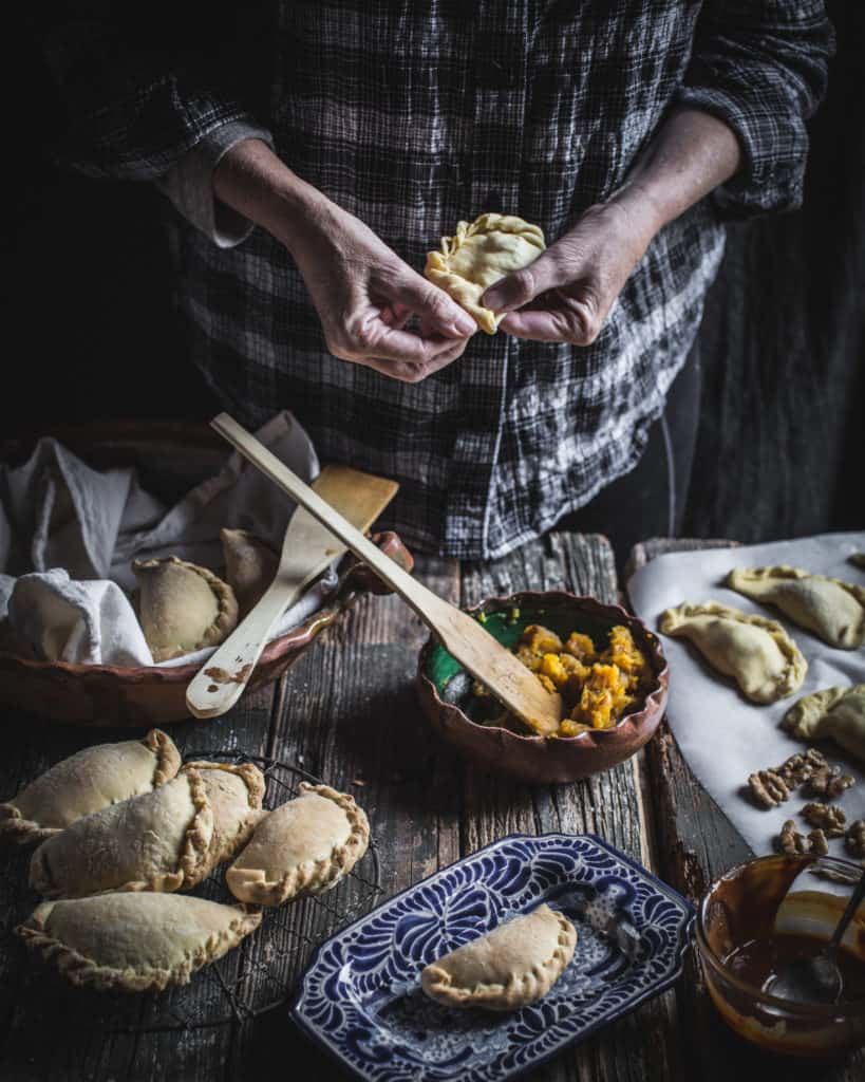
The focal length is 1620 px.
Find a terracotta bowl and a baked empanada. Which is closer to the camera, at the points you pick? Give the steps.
Terracotta bowl: pixel (534, 749), depth ≈ 96.8 cm
Baked empanada: pixel (135, 937), depth ≈ 85.4 cm
Depths: 85.4 < 96.8
Closer: baked empanada
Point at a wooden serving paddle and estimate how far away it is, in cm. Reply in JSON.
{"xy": [415, 595], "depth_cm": 103.5}
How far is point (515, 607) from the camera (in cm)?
109.8
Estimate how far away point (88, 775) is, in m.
0.936
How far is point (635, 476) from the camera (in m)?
1.293
